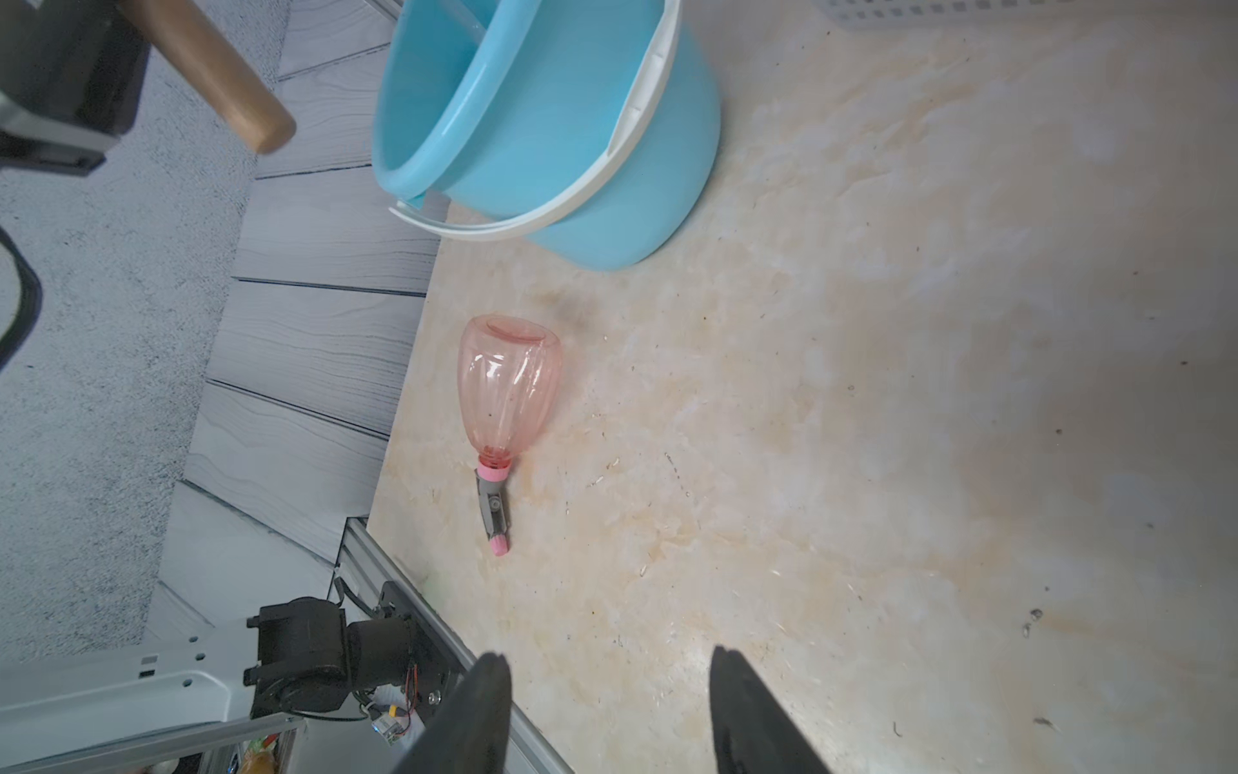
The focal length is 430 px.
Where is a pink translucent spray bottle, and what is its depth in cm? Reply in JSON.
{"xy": [509, 366], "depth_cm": 33.5}
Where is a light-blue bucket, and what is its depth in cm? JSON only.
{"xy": [535, 98], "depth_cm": 21.2}
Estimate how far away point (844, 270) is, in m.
0.241
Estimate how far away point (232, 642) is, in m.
0.364
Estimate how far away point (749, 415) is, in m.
0.264
